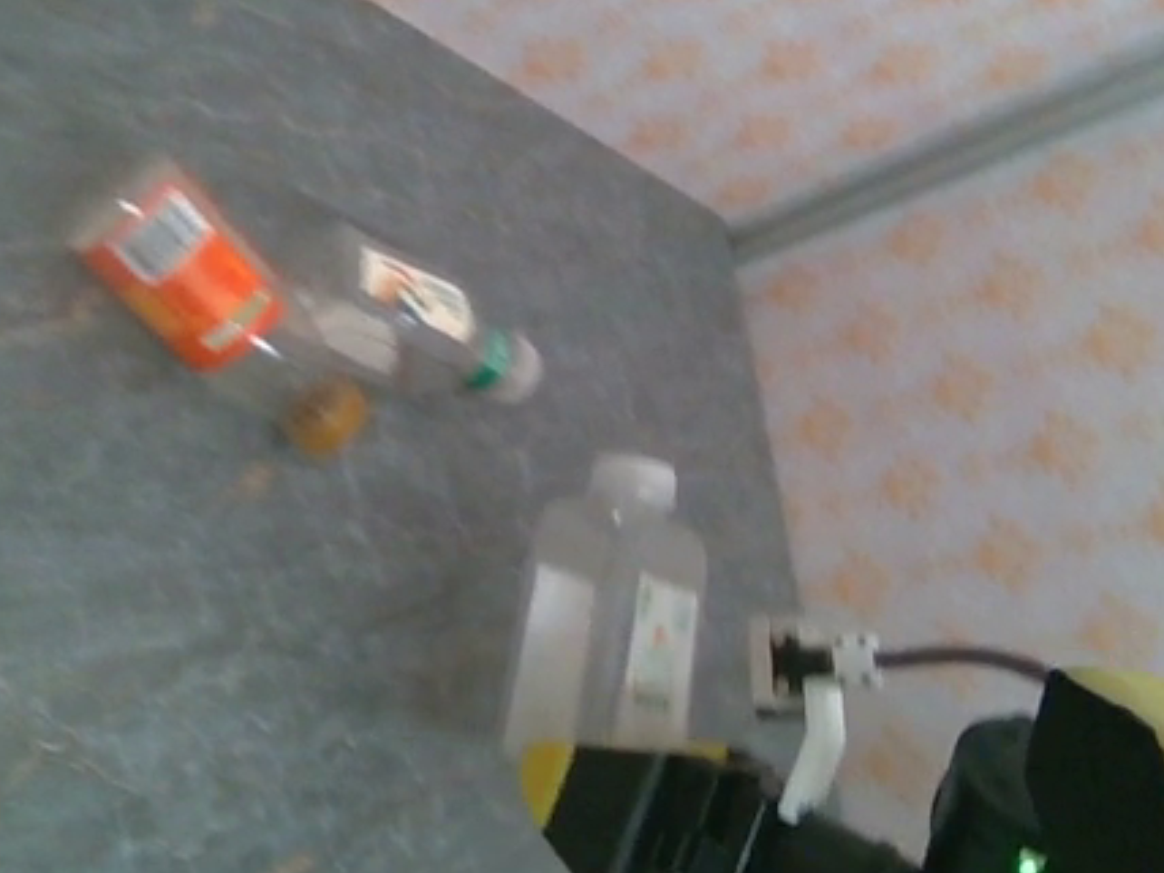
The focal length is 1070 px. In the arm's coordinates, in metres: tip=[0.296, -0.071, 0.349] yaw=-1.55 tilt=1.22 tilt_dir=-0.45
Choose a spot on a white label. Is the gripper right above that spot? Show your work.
White label: at (659, 654)
Spot straight below the gripper: left of the picture
Offset right in the picture ≈ 0.330 m
Offset up in the picture ≈ 0.098 m
Picture right, in the arm's axes = (cos(yaw), sin(yaw)) = (cos(-1.55), sin(-1.55)) = (0.021, -1.000)
Picture up, in the arm's axes = (-sin(yaw), cos(yaw)) = (1.000, 0.021)
Move = offset right × picture right + offset up × picture up = 0.330 × (0.021, -1.000) + 0.098 × (1.000, 0.021) = (0.105, -0.328) m
New position = tip + move = (0.296, -0.071) + (0.105, -0.328) = (0.401, -0.399) m
Length of the move = √(0.105² + (-0.328)²) = 0.344 m
Lined up (within 0.02 m)? 0.344 ≥ 0.02, so no
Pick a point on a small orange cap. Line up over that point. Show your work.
Small orange cap: at (330, 420)
Spot straight below the gripper: left of the picture
Offset right in the picture ≈ 0.218 m
Offset up in the picture ≈ 0.201 m
Picture right, in the arm's axes = (cos(yaw), sin(yaw)) = (cos(-1.55), sin(-1.55)) = (0.021, -1.000)
Picture up, in the arm's axes = (-sin(yaw), cos(yaw)) = (1.000, 0.021)
Move = offset right × picture right + offset up × picture up = 0.218 × (0.021, -1.000) + 0.201 × (1.000, 0.021) = (0.206, -0.214) m
New position = tip + move = (0.296, -0.071) + (0.206, -0.214) = (0.502, -0.285) m
Length of the move = √(0.206² + (-0.214)²) = 0.297 m
Lined up before moving (within 0.02 m)? 0.297 ≥ 0.02, so no
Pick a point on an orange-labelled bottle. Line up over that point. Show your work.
Orange-labelled bottle: at (180, 278)
Spot straight below the gripper: left of the picture
Offset right in the picture ≈ 0.124 m
Offset up in the picture ≈ 0.228 m
Picture right, in the arm's axes = (cos(yaw), sin(yaw)) = (cos(-1.55), sin(-1.55)) = (0.021, -1.000)
Picture up, in the arm's axes = (-sin(yaw), cos(yaw)) = (1.000, 0.021)
Move = offset right × picture right + offset up × picture up = 0.124 × (0.021, -1.000) + 0.228 × (1.000, 0.021) = (0.231, -0.119) m
New position = tip + move = (0.296, -0.071) + (0.231, -0.119) = (0.527, -0.190) m
Length of the move = √(0.231² + (-0.119)²) = 0.260 m
Lined up before moving (within 0.02 m)? 0.260 ≥ 0.02, so no
